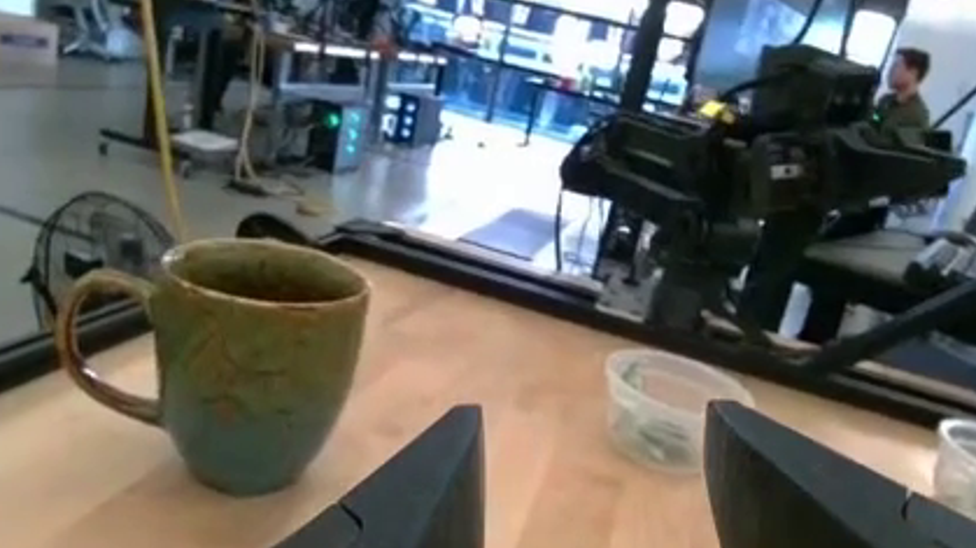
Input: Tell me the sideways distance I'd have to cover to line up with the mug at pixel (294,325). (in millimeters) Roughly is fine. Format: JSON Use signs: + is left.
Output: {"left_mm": 117}
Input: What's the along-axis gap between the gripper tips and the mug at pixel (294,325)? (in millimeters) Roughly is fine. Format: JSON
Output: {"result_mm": 231}
